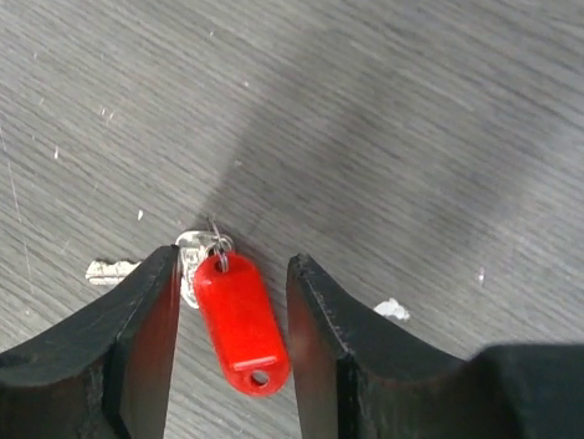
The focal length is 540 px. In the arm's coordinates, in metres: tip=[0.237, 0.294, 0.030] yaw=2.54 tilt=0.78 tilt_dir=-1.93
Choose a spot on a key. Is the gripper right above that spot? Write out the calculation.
Key: pixel (240, 321)
Going straight down, the gripper lands at: (244, 251)
Offset right in the image ≈ 0.000 m
Offset up in the image ≈ -0.021 m
Image right, in the arm's axes = (cos(yaw), sin(yaw)) = (cos(2.54), sin(2.54)) = (-0.824, 0.566)
Image up, in the arm's axes = (-sin(yaw), cos(yaw)) = (-0.566, -0.824)
Move = offset right × image right + offset up × image up = 0.000 × (-0.824, 0.566) + (-0.021) × (-0.566, -0.824) = (0.012, 0.017) m
New position = tip + move = (0.237, 0.294) + (0.012, 0.017) = (0.249, 0.311) m
Distance to move = √(0.012² + 0.017²) = 0.021 m
Lined up (within 0.02 m)? 0.021 ≥ 0.02, so no
